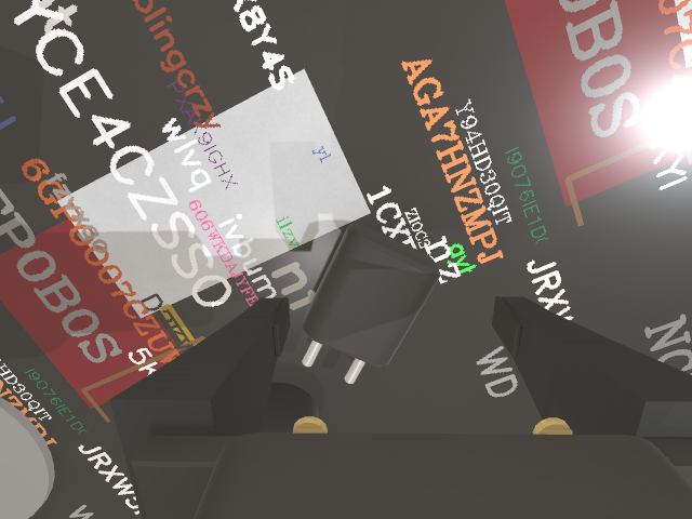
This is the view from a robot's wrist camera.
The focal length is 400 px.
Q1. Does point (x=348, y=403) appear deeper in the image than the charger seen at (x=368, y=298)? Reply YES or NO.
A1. YES.

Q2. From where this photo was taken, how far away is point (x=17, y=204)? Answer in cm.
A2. 15.3 cm.

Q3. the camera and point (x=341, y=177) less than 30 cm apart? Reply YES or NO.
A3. YES.

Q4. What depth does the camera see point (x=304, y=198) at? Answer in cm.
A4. 15.0 cm.

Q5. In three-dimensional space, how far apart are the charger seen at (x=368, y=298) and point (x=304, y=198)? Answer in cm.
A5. 4.5 cm.

